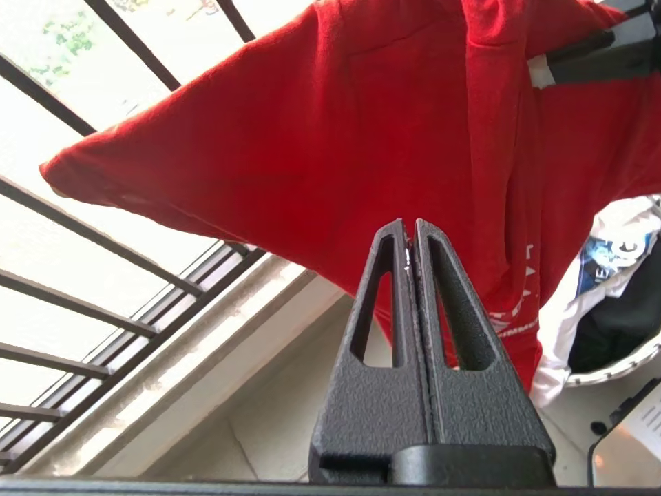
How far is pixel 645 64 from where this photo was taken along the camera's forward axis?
24.2 cm

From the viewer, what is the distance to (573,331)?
697 mm

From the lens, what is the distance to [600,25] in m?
0.246

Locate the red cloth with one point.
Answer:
[341,124]

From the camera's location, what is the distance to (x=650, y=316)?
2.239 feet
